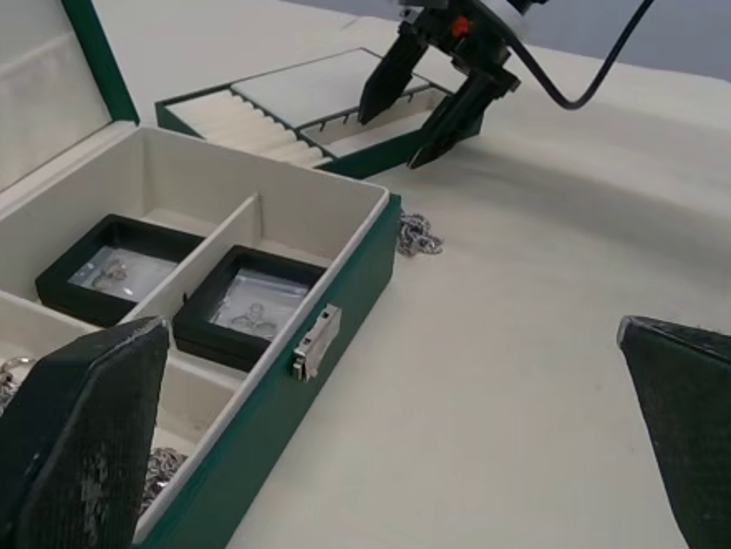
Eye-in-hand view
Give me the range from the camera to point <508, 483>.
27.8 centimeters

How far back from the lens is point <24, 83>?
33.1 centimeters

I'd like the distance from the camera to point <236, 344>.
30.8 centimeters

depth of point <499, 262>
39.7 centimeters

